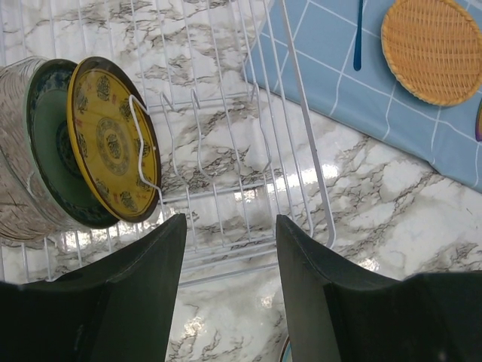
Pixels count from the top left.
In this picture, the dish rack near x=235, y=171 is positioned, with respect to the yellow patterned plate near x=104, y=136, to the right.
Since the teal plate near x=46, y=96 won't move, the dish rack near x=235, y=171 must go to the left in the image to meet it.
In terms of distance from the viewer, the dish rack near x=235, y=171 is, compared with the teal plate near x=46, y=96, farther.
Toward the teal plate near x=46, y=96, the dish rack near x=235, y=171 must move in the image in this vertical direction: up.
